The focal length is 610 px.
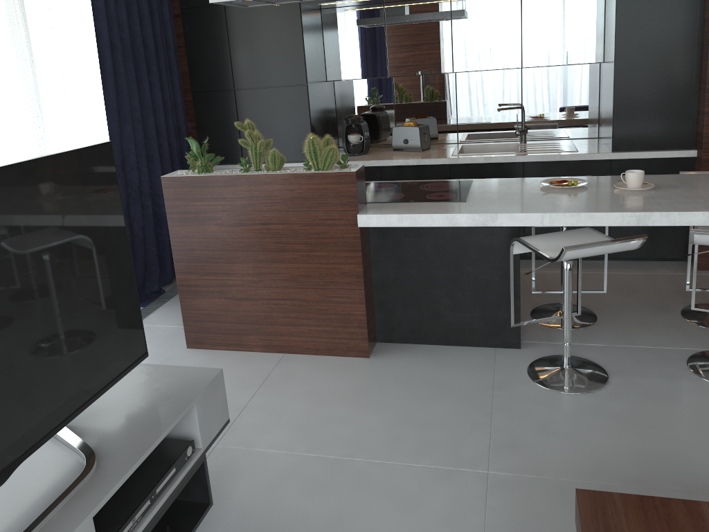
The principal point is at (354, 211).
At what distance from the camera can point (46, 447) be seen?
168cm

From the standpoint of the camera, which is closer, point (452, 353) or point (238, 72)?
point (452, 353)

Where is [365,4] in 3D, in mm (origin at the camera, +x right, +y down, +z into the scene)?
(86, -1561, 4617)

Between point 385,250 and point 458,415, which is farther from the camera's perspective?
point 385,250

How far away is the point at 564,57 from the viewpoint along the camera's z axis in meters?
4.37

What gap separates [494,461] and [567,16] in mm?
3223

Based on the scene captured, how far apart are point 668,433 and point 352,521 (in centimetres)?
126

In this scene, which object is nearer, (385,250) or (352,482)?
(352,482)

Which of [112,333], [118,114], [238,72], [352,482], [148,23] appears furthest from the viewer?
[238,72]

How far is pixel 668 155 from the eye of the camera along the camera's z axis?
12.8ft

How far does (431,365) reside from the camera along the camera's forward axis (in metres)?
2.98

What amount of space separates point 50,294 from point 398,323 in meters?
1.96

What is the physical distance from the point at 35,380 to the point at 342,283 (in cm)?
168

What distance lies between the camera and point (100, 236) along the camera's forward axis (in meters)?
1.77

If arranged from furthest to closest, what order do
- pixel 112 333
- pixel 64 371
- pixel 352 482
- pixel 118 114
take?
pixel 118 114 → pixel 352 482 → pixel 112 333 → pixel 64 371

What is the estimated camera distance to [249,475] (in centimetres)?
228

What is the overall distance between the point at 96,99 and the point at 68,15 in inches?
19.4

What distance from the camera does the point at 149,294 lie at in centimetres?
420

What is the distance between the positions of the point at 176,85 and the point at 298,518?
3353mm

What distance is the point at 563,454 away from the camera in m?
2.27

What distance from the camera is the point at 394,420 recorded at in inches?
100

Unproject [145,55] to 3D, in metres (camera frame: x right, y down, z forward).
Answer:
(-1.43, -1.06, 4.18)

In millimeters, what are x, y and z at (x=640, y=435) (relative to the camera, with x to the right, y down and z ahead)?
(1095, 856, 2339)
